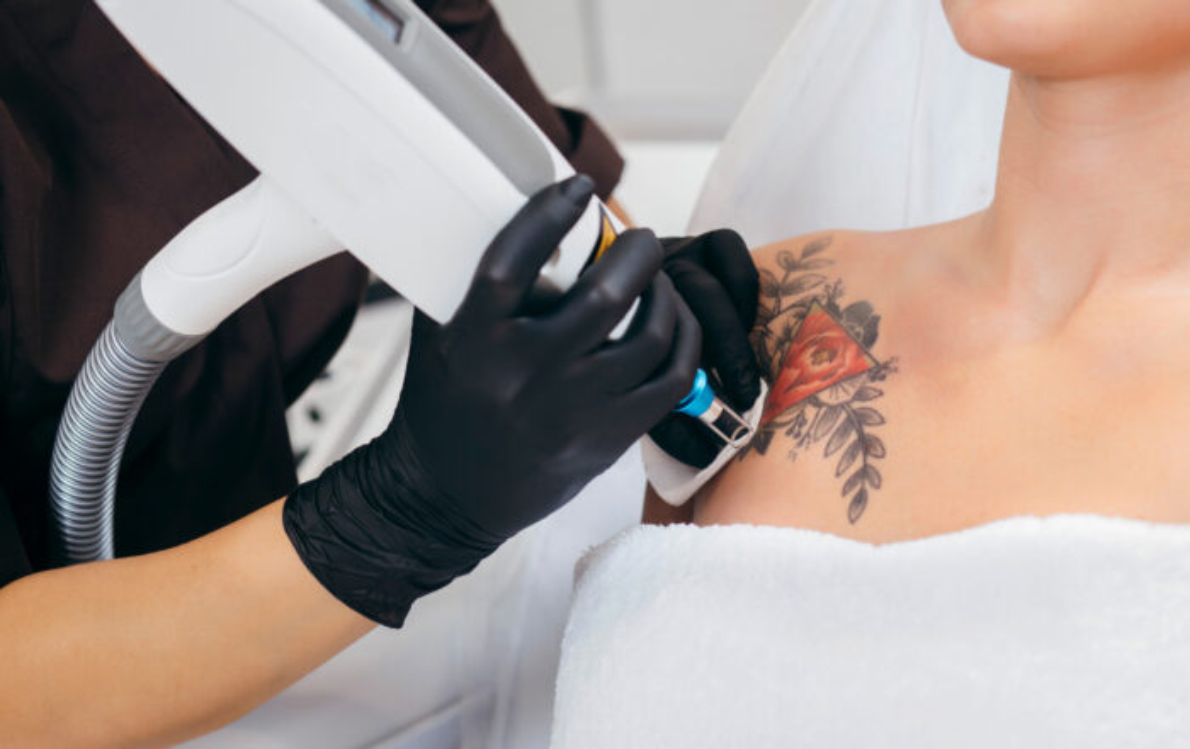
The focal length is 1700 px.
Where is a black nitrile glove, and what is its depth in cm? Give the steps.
Pixel: (498, 415)
Opposite edges: (332, 591), (662, 248)
Apparent size = sqrt((662 - 332)^2 + (591 - 248)^2) = 476 px
Real size ≈ 17.9 cm
Depth = focal length * real size / apparent size = 1700 * 17.9 / 476 = 63.9 cm
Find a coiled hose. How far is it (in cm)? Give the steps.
Pixel: (96, 447)
Opposite edges: (70, 563), (114, 323)
Apparent size = sqrt((114 - 70)^2 + (563 - 323)^2) = 244 px
Real size ≈ 10.5 cm
Depth = focal length * real size / apparent size = 1700 * 10.5 / 244 = 73.2 cm
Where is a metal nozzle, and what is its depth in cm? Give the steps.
Pixel: (714, 413)
Opposite edges: (691, 389), (747, 444)
Apparent size = sqrt((747 - 691)^2 + (444 - 389)^2) = 78 px
Real size ≈ 3.1 cm
Depth = focal length * real size / apparent size = 1700 * 3.1 / 78 = 67.6 cm
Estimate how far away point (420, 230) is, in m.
0.60
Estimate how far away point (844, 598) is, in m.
0.63
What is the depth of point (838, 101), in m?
0.93
